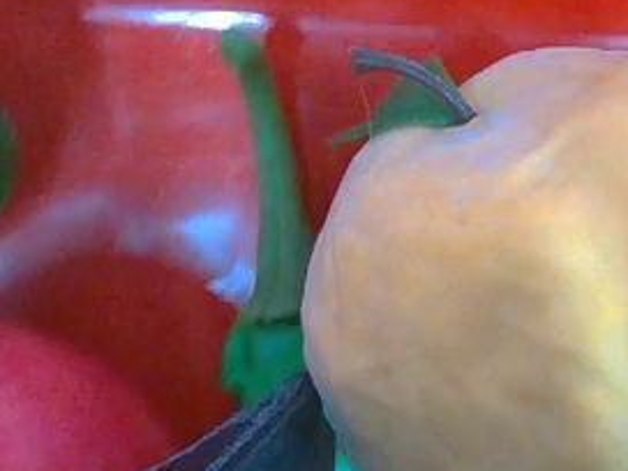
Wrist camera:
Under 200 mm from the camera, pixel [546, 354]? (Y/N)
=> Y
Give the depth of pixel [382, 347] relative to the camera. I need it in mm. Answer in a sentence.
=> From the viewpoint of this photo, pixel [382, 347] is 117 mm away.
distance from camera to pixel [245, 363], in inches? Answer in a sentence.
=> Pixel [245, 363] lies at roughly 7 in from the camera.
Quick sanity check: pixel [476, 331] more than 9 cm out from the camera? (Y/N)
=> Y
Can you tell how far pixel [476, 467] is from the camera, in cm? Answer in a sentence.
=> The camera sees pixel [476, 467] at a depth of 11 cm.
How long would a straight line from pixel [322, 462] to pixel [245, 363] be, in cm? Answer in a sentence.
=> Pixel [245, 363] lies at a distance from pixel [322, 462] of about 4 cm.
